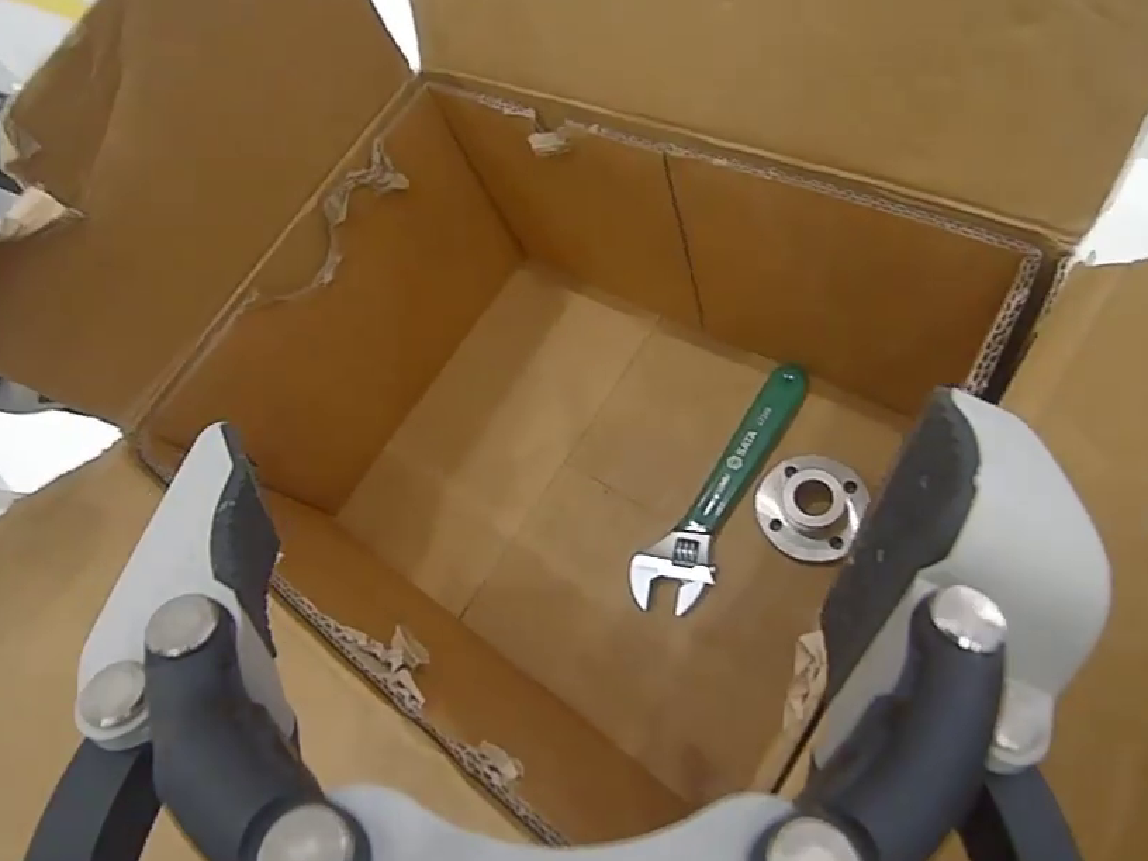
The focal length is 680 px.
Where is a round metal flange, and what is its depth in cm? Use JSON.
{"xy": [809, 502], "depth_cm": 34.7}
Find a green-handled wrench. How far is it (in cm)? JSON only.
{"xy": [685, 553], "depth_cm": 35.6}
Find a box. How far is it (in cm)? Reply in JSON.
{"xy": [804, 58], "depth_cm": 21.7}
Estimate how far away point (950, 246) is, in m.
0.23
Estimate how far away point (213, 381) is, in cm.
32.1
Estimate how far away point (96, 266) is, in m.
0.27
